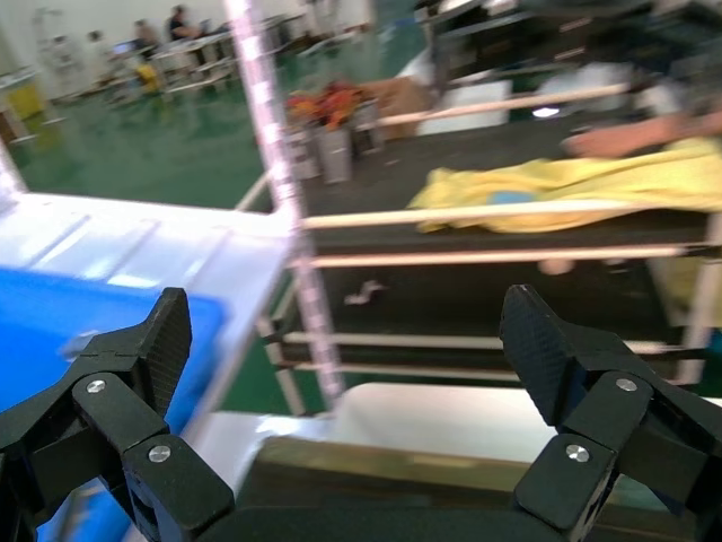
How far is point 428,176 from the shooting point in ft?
4.63

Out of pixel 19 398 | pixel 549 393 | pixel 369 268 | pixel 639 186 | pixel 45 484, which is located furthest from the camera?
pixel 369 268

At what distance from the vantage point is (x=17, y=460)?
0.280 ft

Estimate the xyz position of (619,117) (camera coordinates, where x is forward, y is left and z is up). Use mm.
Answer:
(1569, -782, 465)

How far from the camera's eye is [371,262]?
3.915 ft

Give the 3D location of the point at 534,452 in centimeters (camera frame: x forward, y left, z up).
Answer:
(67.3, -22.9, -24.2)

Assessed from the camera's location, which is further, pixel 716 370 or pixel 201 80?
pixel 201 80

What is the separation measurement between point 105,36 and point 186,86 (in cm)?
122.9

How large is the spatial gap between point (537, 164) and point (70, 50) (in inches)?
256.77

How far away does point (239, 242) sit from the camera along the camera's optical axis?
0.65 meters

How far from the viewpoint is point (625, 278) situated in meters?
1.55

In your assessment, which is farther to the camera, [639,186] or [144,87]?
[144,87]

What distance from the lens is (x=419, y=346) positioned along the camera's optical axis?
4.691ft

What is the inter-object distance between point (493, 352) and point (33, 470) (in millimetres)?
1380

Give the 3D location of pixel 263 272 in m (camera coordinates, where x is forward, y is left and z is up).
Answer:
(0.594, 0.121, -0.002)

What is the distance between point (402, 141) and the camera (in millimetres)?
1685

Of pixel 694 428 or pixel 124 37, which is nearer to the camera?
pixel 694 428

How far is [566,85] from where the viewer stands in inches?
64.27

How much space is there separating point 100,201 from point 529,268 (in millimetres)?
1303

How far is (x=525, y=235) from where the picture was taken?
43.55 inches

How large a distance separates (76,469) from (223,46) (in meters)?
6.15

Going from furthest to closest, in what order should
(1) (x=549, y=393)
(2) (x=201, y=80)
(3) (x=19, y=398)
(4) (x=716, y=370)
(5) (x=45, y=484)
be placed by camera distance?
(2) (x=201, y=80)
(4) (x=716, y=370)
(3) (x=19, y=398)
(1) (x=549, y=393)
(5) (x=45, y=484)

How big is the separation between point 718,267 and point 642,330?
36.4cm
